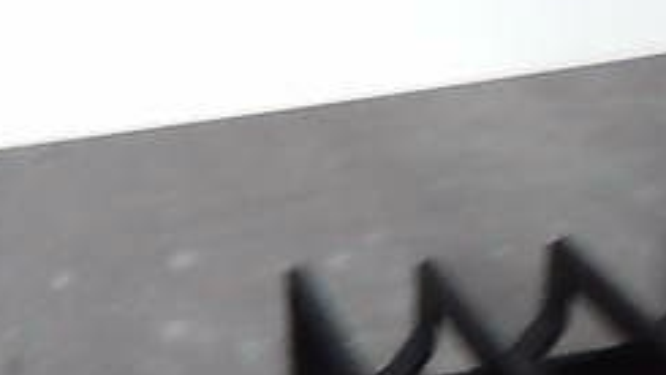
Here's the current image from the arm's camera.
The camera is 29 cm above the table.
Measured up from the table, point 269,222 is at 0 cm.
